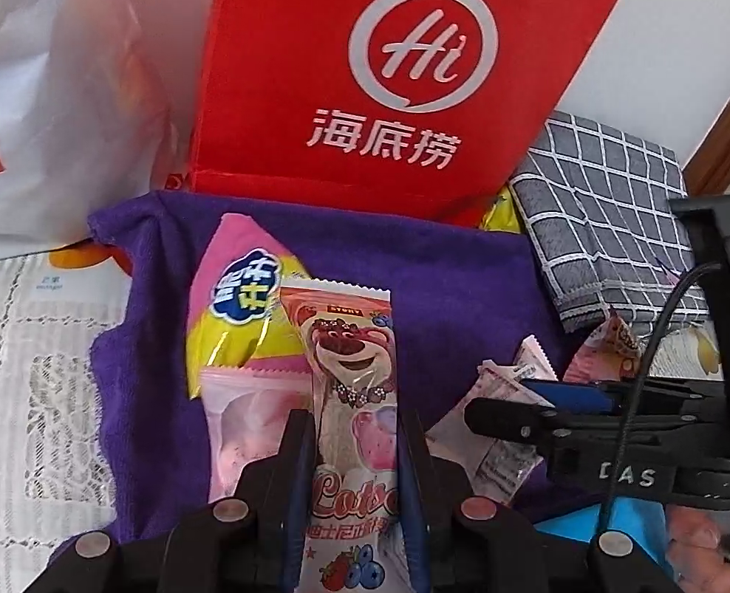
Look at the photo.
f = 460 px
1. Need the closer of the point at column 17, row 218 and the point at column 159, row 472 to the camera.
point at column 159, row 472
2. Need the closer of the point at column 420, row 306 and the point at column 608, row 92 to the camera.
point at column 420, row 306
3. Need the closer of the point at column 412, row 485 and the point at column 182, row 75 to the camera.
point at column 412, row 485
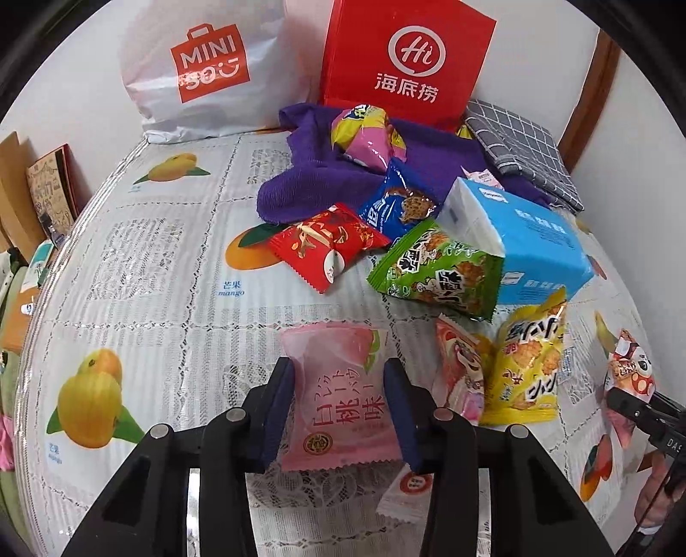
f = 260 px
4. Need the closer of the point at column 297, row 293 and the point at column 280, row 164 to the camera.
point at column 297, row 293
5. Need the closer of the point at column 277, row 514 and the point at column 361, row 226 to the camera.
point at column 277, row 514
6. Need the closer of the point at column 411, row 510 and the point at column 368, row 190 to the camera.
point at column 411, row 510
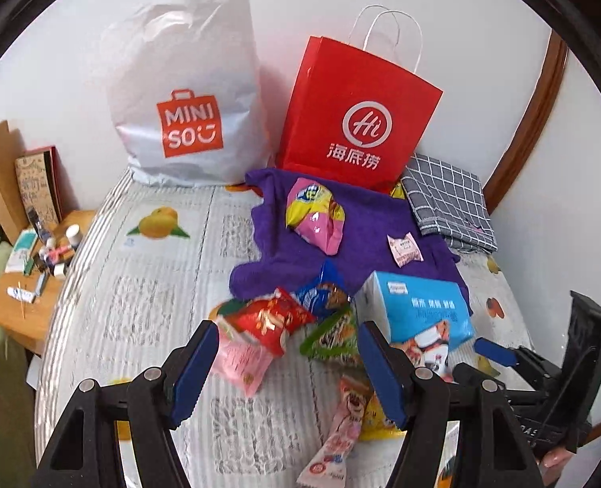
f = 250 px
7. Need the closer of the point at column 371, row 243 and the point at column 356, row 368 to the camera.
point at column 356, row 368
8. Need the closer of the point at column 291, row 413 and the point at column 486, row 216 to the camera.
point at column 291, row 413
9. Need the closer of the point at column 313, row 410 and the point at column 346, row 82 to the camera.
point at column 313, row 410
